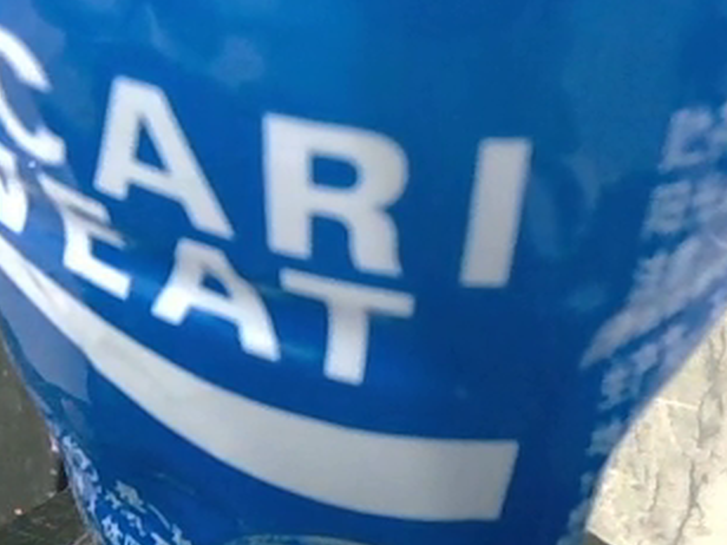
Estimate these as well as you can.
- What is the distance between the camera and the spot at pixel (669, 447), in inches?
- I'd estimate 8.9 inches.
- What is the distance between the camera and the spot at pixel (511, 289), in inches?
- I'd estimate 1.7 inches.
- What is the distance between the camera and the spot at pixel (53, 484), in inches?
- I'd estimate 10.0 inches.
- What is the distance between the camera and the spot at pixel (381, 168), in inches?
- I'd estimate 1.6 inches.
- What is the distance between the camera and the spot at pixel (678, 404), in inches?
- I'd estimate 8.9 inches.
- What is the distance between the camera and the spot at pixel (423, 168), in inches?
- I'd estimate 1.6 inches.
